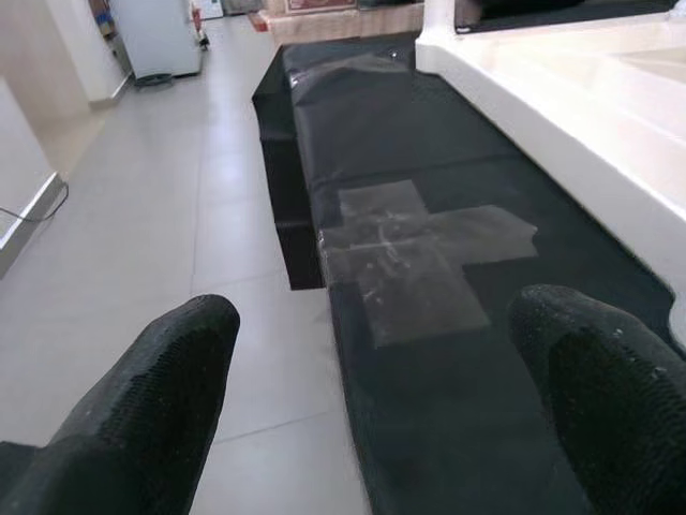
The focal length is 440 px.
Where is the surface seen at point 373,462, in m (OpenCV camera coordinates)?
(0.009, 0.074, 0.159)

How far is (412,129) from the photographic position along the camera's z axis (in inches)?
15.92

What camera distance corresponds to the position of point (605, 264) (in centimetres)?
23.7

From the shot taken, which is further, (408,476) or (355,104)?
(355,104)

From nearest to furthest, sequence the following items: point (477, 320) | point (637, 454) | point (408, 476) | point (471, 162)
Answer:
point (637, 454) < point (408, 476) < point (477, 320) < point (471, 162)

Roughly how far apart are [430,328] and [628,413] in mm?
145

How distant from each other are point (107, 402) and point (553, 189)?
0.998 feet

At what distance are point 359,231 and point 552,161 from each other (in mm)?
141

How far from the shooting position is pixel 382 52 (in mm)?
607

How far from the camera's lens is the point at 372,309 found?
22.2 centimetres

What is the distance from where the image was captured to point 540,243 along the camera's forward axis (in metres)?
0.257

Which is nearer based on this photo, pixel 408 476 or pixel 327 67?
pixel 408 476

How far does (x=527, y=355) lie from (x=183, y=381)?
0.225ft

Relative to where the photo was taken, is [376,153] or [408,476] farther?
[376,153]

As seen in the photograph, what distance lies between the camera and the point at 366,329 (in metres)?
0.211

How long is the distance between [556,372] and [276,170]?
2.771 ft

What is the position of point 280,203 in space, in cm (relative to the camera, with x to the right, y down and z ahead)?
(-14.3, -11.7, 93.5)

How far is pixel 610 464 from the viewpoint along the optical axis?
0.225 feet

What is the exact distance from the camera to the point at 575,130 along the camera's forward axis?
289 millimetres

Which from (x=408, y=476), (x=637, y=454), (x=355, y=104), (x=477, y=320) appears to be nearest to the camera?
(x=637, y=454)

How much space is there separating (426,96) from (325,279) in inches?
12.13

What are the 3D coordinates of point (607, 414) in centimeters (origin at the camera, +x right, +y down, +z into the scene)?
(4.1, 2.5, 7.0)

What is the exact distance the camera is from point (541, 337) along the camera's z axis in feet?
0.286
